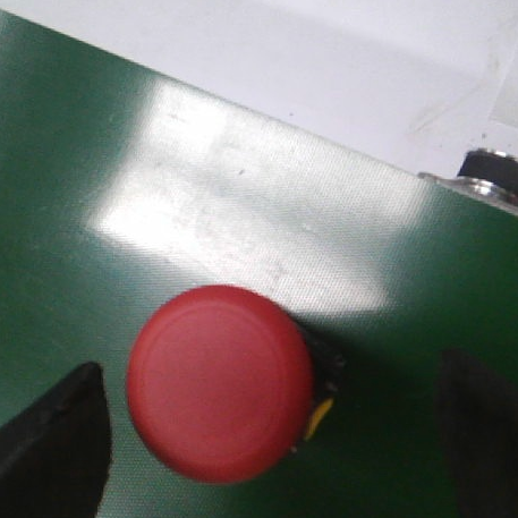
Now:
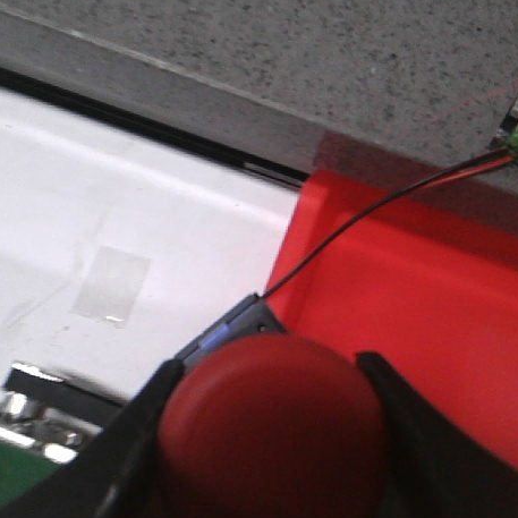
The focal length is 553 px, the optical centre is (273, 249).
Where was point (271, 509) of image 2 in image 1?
moved
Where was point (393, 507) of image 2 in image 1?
on the gripper
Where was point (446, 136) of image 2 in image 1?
out of view
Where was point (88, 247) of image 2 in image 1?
[506, 43]
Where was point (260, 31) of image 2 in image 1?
out of view
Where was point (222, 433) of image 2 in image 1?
moved
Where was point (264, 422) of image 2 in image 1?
moved
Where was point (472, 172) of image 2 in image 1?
out of view
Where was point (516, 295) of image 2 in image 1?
out of view
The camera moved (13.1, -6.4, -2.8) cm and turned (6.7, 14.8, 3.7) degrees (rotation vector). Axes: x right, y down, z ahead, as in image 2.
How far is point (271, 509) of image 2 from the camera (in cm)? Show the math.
Match in image 1: it moved, so can't triangulate
Depth ≈ 7.9 cm
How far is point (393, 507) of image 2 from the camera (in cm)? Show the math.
Match in image 1: it moves with the camera, so can't triangulate
Depth ≈ 8.9 cm
